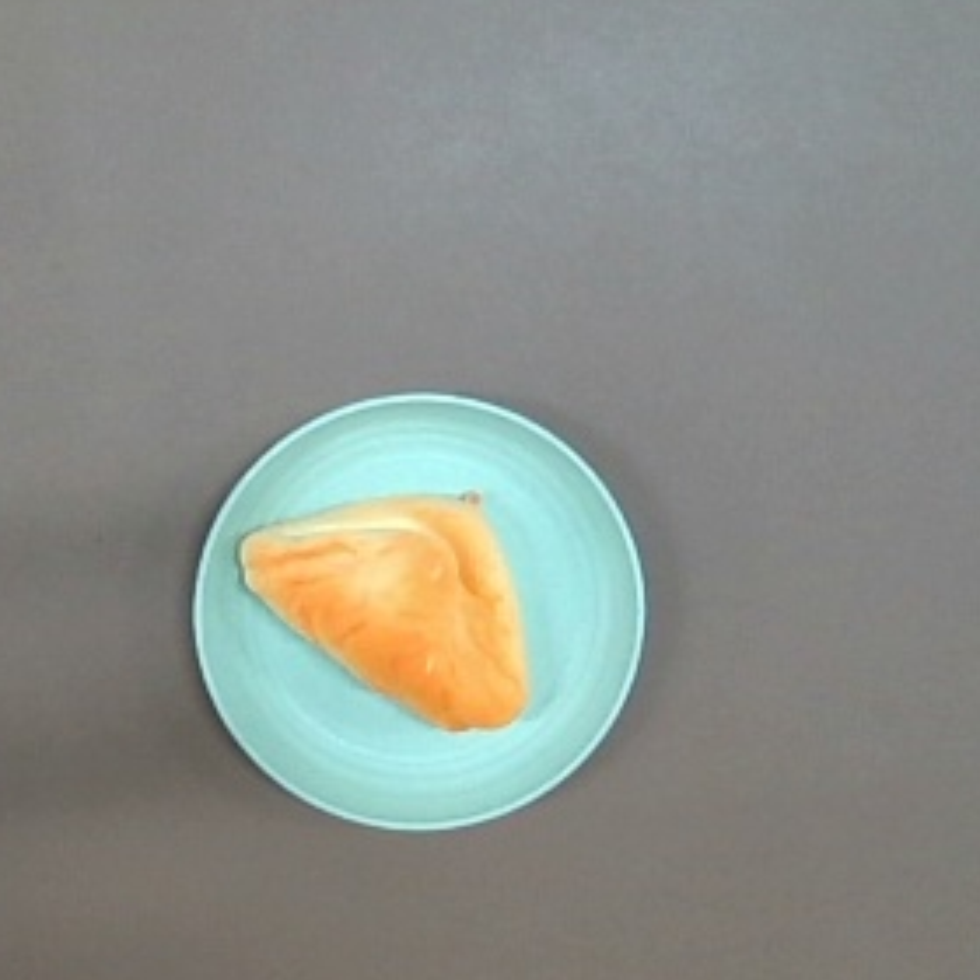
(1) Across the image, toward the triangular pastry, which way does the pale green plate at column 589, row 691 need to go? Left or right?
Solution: Left.
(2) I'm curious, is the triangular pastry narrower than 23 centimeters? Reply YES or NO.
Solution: YES.
